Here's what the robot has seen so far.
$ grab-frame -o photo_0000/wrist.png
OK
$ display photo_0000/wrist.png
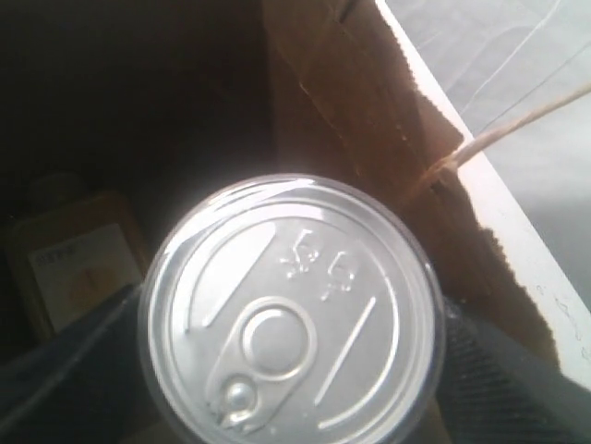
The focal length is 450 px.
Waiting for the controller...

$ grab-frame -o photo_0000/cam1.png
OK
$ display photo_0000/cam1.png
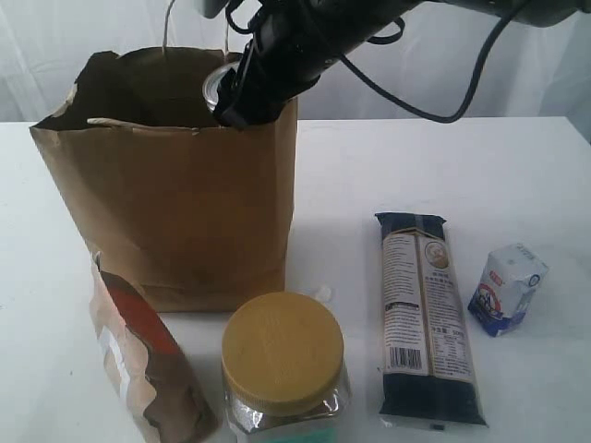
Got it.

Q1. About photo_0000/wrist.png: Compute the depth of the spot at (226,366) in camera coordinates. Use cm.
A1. 8.4 cm

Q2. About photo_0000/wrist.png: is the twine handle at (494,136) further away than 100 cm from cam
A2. no

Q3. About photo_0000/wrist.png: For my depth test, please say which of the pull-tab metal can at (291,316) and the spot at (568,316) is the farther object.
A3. the spot at (568,316)

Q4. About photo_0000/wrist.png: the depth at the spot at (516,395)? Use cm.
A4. 6.9 cm

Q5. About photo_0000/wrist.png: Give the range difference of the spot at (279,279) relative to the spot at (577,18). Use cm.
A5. -39.0 cm

